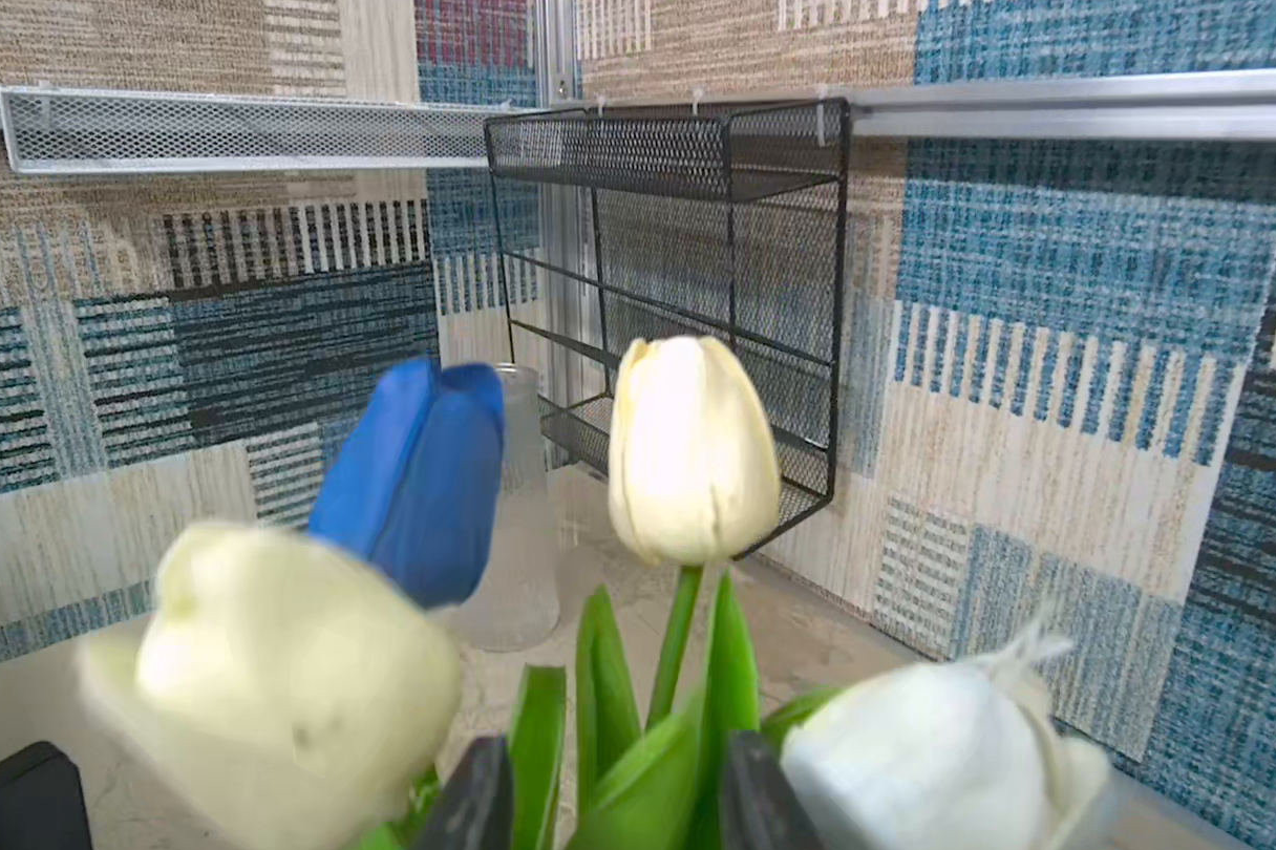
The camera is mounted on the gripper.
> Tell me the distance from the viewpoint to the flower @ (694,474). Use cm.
13.6 centimeters
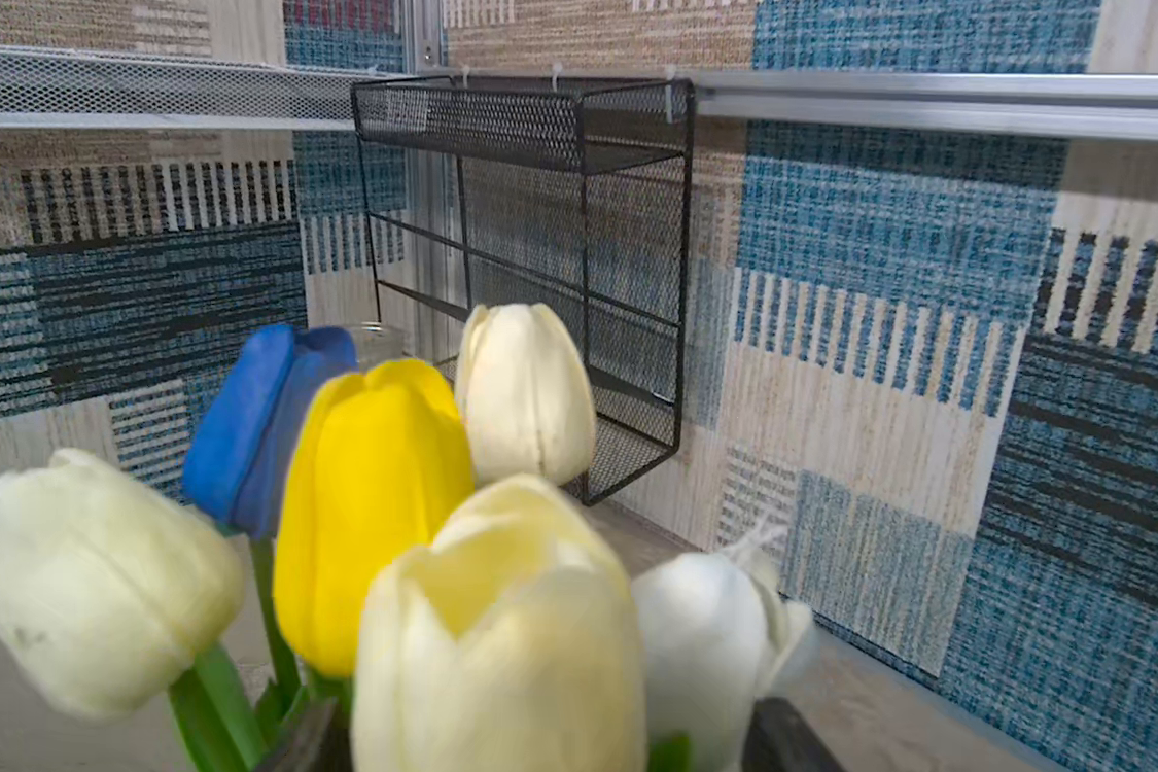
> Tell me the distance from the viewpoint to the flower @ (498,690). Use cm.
6.6 centimeters
